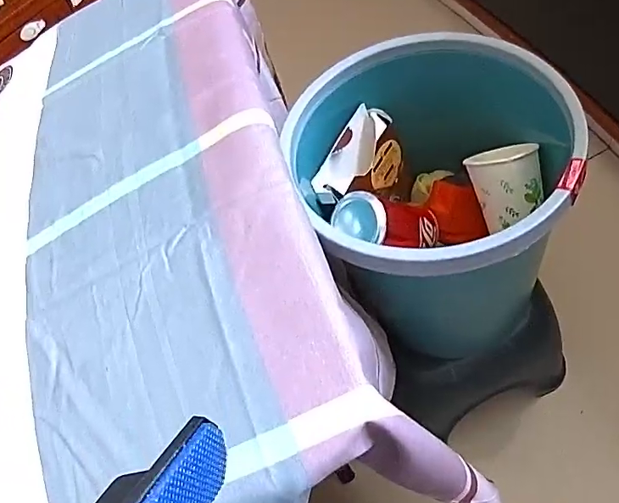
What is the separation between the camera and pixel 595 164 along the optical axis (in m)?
0.80

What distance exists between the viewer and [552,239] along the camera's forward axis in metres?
0.76

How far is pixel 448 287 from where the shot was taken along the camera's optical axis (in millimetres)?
365

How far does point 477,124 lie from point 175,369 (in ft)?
1.19

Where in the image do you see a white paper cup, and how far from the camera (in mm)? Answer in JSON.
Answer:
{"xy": [510, 182], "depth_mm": 408}

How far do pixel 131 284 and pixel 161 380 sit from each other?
6.8cm

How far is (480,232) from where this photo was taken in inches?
18.31

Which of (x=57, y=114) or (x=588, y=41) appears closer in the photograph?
(x=57, y=114)

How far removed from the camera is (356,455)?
224 mm

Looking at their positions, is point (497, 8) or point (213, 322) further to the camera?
point (497, 8)

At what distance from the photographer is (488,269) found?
0.35 meters

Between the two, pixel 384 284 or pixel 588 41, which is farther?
pixel 588 41

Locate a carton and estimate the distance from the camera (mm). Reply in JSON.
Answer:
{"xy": [353, 144], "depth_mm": 447}

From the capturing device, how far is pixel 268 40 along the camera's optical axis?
1246 mm

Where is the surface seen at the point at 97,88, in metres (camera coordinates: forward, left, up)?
(0.445, 0.204, 0.149)

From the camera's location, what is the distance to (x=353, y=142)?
447 mm

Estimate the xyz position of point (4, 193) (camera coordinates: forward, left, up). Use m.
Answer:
(0.410, 0.278, 0.052)

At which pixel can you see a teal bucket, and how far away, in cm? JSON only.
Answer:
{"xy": [446, 271], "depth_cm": 31.8}

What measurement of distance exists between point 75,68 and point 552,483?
751mm

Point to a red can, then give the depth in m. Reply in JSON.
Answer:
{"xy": [404, 225], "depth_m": 0.424}

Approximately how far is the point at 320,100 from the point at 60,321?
0.887 feet
